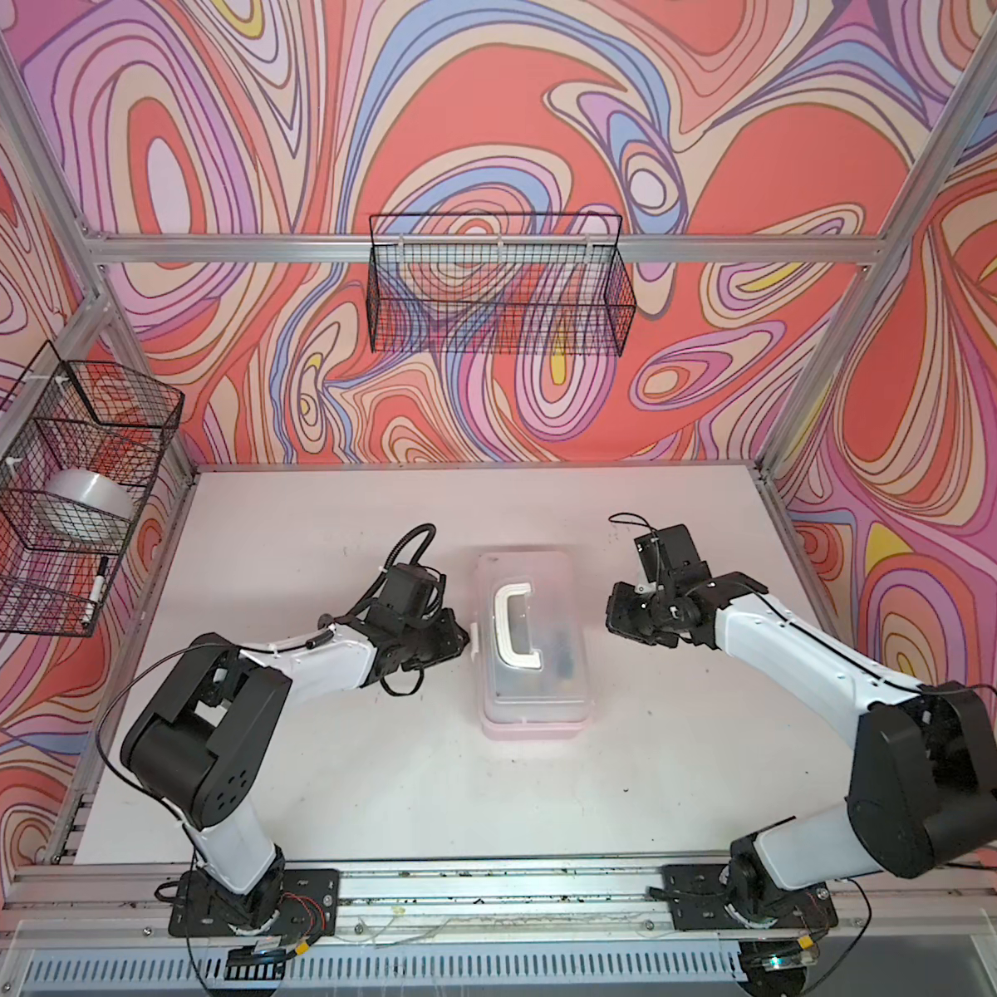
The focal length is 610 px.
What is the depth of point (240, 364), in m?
1.100
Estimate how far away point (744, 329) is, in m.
1.066
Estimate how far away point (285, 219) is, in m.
0.913
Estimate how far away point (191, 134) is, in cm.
82.5
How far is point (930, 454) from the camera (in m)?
0.851
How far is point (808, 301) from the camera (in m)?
1.017
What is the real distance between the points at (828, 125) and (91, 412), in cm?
110.9
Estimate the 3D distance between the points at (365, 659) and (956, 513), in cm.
79.4
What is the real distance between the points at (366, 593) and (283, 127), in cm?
64.0
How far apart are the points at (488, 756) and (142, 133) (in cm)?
98.1
